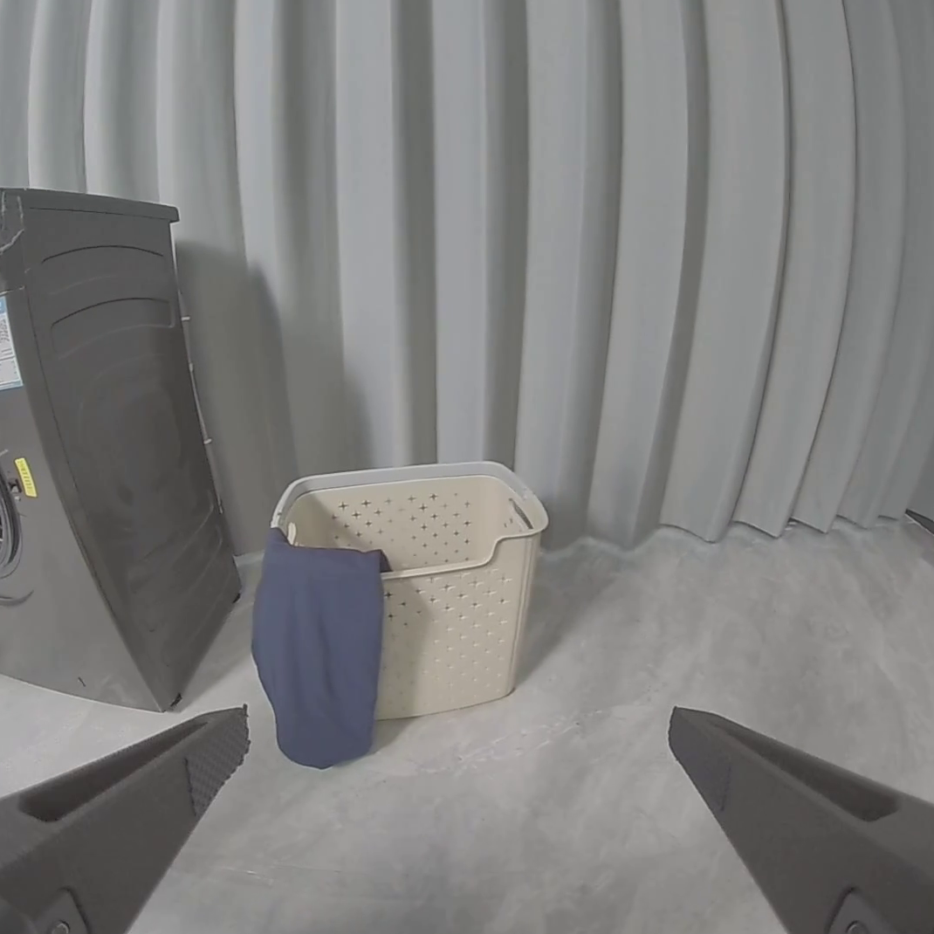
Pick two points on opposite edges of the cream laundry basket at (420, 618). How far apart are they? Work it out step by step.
Actual size ≈ 41.6 cm
Edges: (404, 468), (430, 712)
Apparent size = √((430 - 404)² + (712 - 468)²) = 245 px
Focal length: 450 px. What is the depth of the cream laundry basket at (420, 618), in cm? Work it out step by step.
Distance = focal length × actual size / apparent size = 450 × 41.6 / 245 = 76.4 cm
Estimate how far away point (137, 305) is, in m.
0.611
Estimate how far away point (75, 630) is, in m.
0.582
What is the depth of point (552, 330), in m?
0.933
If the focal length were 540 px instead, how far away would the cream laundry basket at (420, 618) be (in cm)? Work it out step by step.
Distance = focal length × actual size / apparent size = 540 × 41.6 / 245 = 91.7 cm
